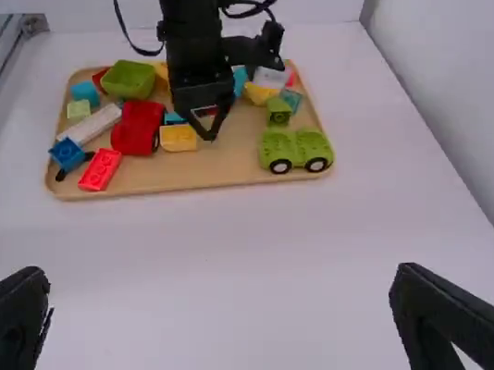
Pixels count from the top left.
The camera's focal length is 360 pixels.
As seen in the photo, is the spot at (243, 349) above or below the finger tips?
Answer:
below
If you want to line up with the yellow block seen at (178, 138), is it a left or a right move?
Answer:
left
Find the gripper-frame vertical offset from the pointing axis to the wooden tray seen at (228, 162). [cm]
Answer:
15.4 centimeters down
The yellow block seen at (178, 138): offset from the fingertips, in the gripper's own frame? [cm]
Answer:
5.8 centimeters left / 12.3 centimeters down / 37.6 centimeters forward
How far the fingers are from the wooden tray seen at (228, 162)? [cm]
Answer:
39.8 centimeters
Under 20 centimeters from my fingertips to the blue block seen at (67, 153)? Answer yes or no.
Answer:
no
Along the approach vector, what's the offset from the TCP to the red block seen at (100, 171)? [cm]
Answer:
33.5 centimeters
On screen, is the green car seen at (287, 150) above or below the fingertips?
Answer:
above
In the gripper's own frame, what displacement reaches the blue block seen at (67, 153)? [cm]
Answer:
19.9 centimeters left / 13.2 centimeters down / 34.8 centimeters forward
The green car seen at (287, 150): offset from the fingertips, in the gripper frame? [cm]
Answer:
8.5 centimeters right / 13.1 centimeters down / 35.5 centimeters forward
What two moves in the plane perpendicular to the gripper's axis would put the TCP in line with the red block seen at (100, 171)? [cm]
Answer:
15.4 centimeters left / 15.2 centimeters down
